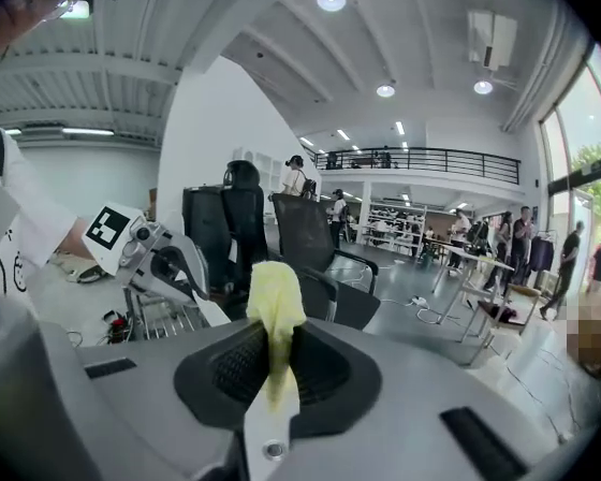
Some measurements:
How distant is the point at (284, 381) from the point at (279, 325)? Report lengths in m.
0.05 m or so.
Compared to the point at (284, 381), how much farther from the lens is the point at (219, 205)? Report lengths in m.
1.14 m.
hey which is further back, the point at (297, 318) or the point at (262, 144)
The point at (262, 144), it's more distant.
